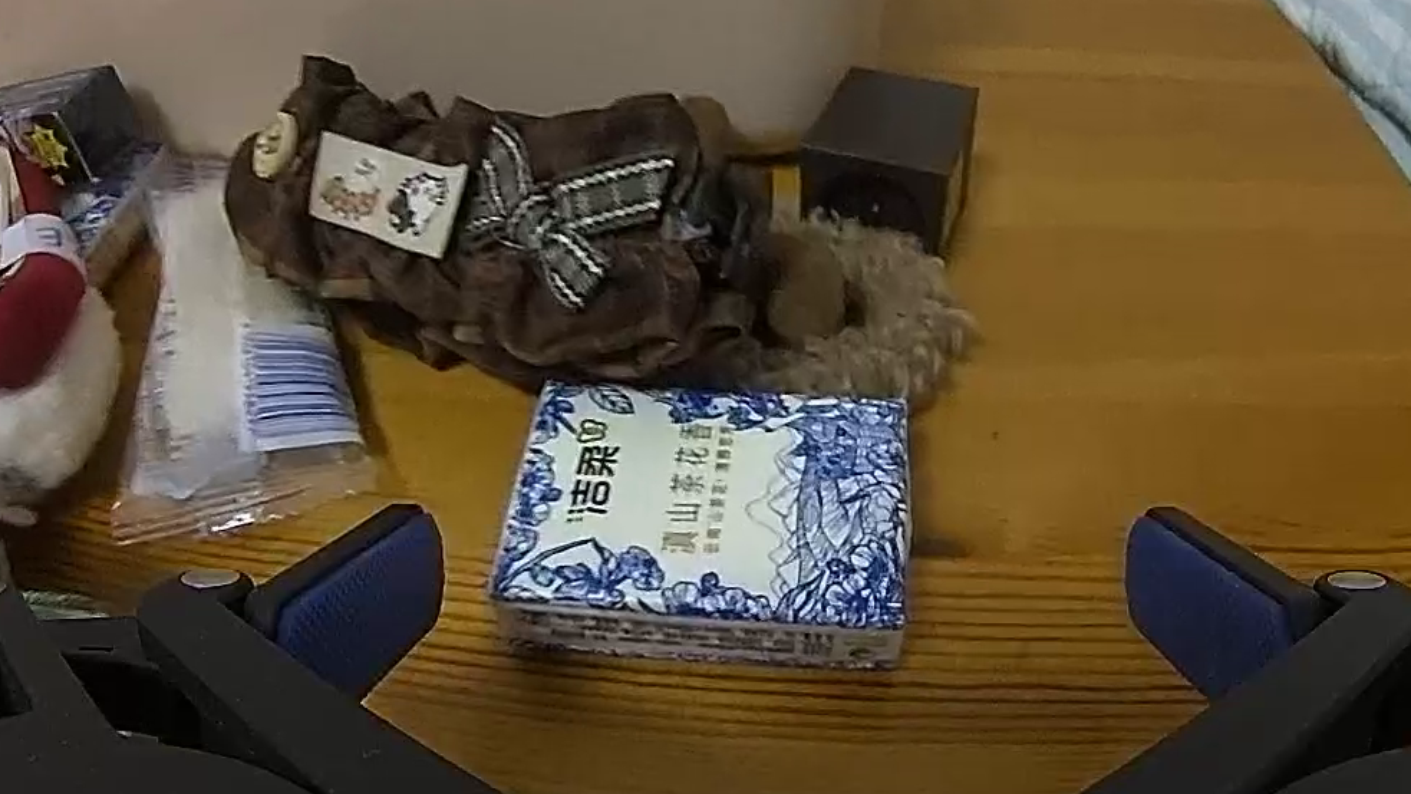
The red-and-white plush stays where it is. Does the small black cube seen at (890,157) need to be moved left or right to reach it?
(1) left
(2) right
1
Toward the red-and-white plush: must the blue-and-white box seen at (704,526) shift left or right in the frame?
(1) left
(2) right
1
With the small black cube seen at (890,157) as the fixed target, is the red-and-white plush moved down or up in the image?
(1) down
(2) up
2
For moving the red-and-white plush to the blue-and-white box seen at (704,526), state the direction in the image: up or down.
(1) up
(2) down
2
